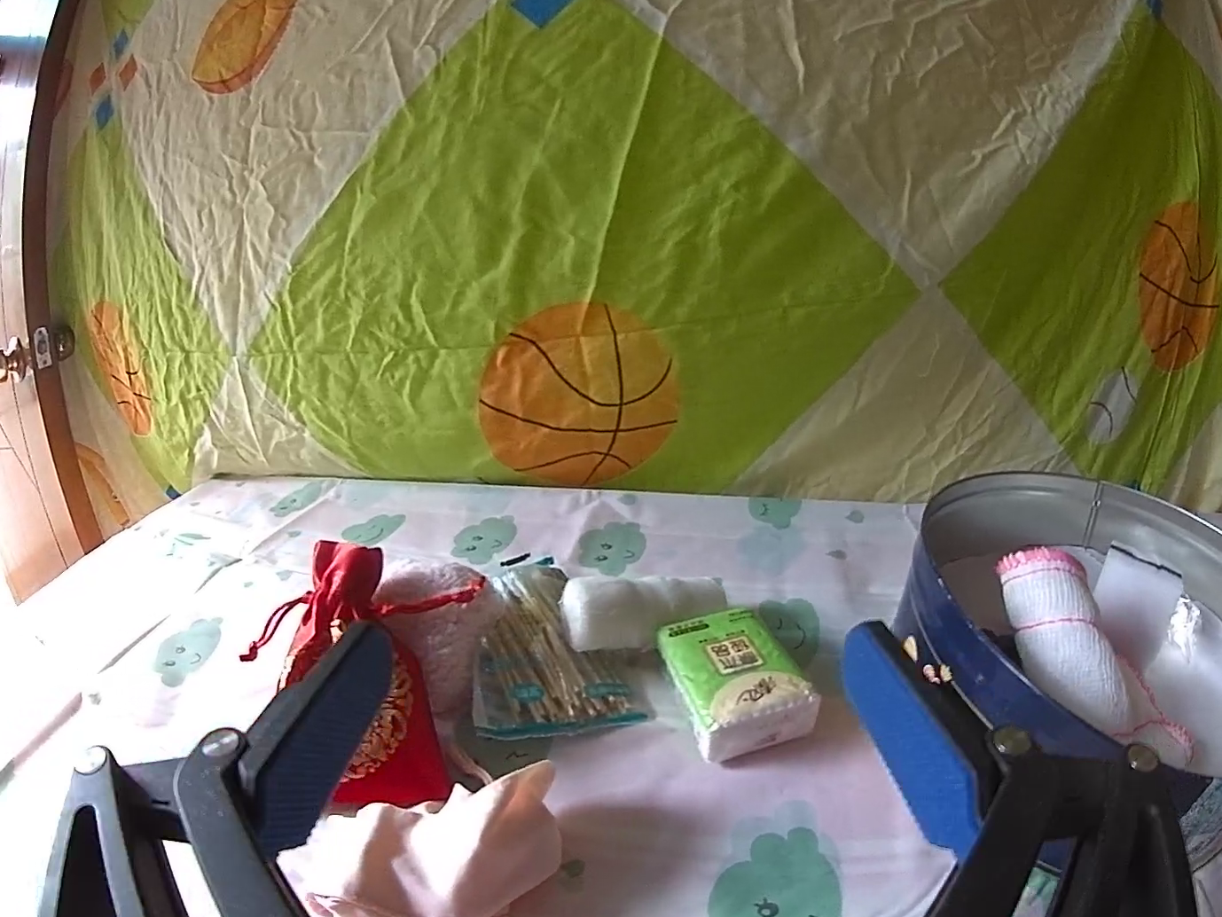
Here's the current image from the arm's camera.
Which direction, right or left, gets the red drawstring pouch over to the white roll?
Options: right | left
right
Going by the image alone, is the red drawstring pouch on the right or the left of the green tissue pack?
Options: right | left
left
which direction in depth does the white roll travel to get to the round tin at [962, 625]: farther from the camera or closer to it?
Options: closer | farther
closer
